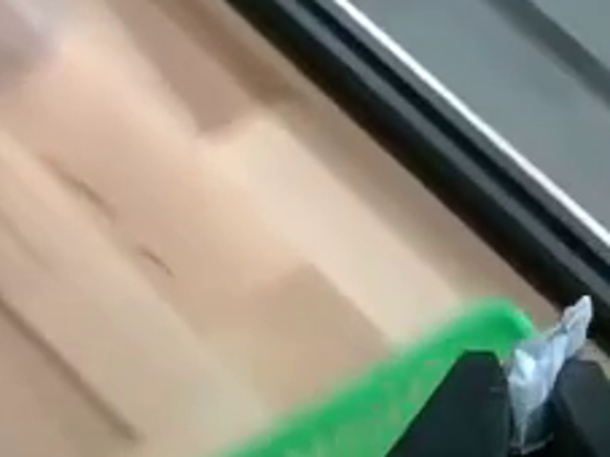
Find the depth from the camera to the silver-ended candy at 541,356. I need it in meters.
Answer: Its depth is about 0.098 m.
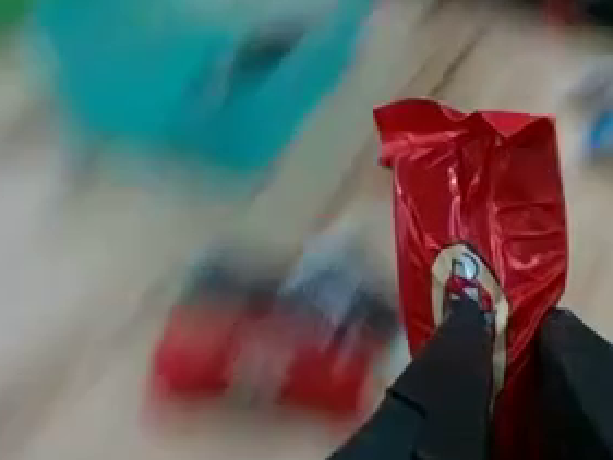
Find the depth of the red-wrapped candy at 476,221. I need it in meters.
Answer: Its depth is about 0.104 m.
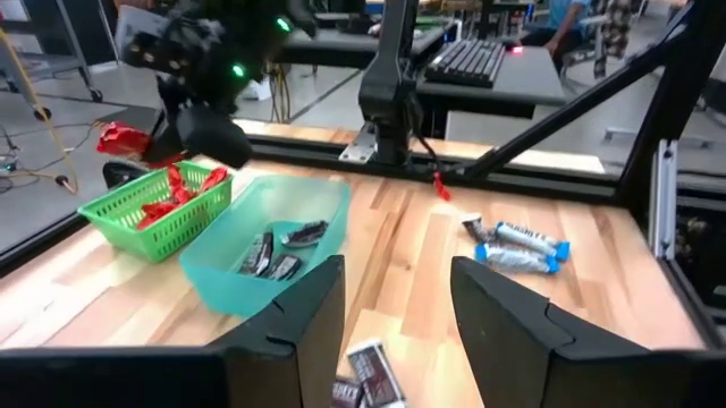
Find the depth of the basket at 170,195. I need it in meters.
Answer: Its depth is about 0.523 m.
